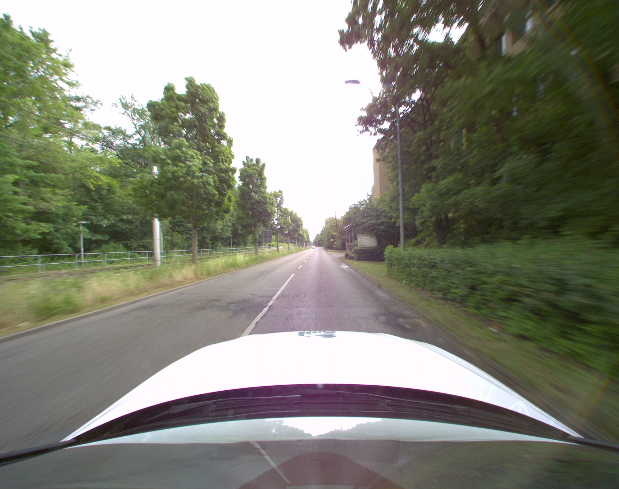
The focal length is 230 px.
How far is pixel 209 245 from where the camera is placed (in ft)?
147

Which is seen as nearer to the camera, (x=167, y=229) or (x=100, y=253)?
(x=100, y=253)

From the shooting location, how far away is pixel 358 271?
12821 mm

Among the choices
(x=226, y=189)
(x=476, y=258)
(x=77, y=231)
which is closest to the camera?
(x=476, y=258)

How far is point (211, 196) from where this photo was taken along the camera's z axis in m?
11.6

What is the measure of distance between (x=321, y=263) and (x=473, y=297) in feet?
51.1

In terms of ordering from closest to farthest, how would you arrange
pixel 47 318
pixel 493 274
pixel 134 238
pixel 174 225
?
pixel 493 274 → pixel 47 318 → pixel 134 238 → pixel 174 225

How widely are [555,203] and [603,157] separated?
1.35 m

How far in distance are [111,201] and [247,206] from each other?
51.2ft

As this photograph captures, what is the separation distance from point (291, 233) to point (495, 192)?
152 ft

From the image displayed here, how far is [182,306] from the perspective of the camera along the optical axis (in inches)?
238

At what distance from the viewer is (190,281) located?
10120 mm

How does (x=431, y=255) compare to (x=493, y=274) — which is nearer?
(x=493, y=274)

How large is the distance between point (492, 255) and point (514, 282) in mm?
854

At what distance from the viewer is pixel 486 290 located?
4260 millimetres

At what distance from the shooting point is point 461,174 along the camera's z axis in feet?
19.8

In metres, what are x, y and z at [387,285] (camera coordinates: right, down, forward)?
(2.53, 1.43, 7.92)

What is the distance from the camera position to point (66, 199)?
20917mm

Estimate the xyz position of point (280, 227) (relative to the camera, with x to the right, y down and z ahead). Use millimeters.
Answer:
(-5292, -2481, 37402)

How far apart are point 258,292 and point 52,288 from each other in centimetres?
509

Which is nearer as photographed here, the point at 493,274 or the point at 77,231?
the point at 493,274

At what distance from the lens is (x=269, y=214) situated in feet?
83.4

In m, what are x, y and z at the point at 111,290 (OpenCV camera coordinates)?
(-6.03, 1.39, 6.89)
